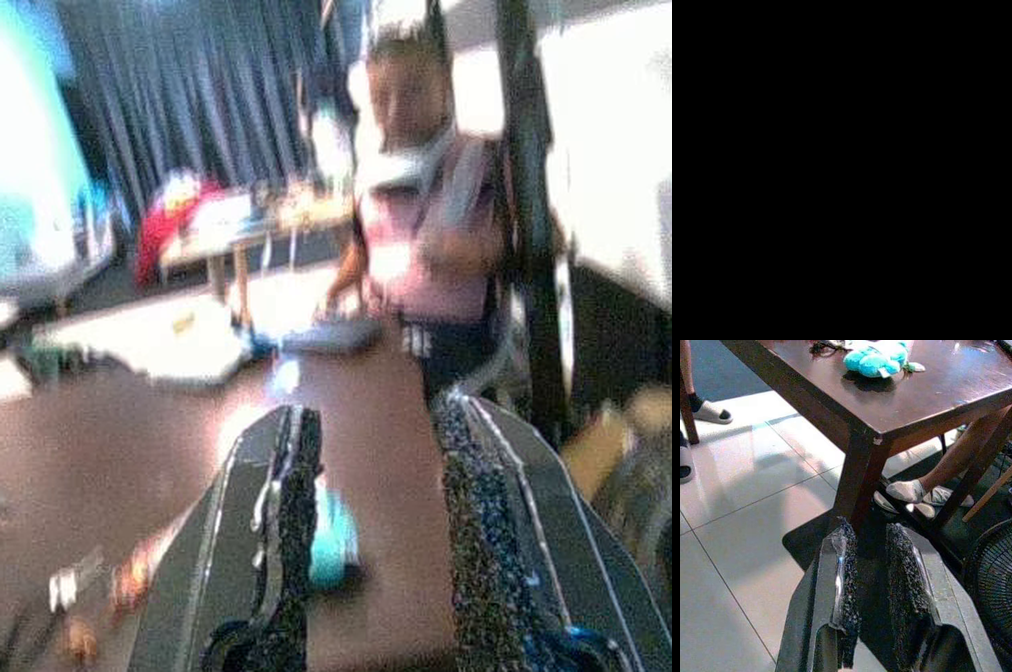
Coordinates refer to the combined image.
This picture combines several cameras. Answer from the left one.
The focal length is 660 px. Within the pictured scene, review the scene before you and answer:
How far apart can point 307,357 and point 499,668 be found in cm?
83.1

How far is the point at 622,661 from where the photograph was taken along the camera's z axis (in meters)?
0.063

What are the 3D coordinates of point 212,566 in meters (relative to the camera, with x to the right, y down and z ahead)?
(-0.014, 0.027, 0.075)

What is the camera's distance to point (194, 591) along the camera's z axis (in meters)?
0.072

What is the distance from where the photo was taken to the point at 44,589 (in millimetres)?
543

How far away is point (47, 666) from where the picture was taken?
18.16 inches

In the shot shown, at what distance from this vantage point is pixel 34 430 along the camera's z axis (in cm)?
88.1

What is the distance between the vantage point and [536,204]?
118.9cm

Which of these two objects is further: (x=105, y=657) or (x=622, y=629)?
(x=105, y=657)

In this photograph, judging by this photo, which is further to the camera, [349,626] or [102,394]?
[102,394]

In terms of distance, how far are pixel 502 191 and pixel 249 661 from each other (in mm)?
1255

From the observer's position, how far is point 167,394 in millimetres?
896

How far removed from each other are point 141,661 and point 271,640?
0.013 metres

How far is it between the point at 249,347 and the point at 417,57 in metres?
0.684

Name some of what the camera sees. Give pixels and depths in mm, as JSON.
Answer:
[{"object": "keys", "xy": [58, 602], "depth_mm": 525}]

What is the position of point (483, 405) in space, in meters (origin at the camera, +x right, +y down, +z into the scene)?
(0.022, 0.010, 0.100)

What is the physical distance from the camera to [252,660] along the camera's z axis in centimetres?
6.6

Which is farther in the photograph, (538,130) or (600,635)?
(538,130)
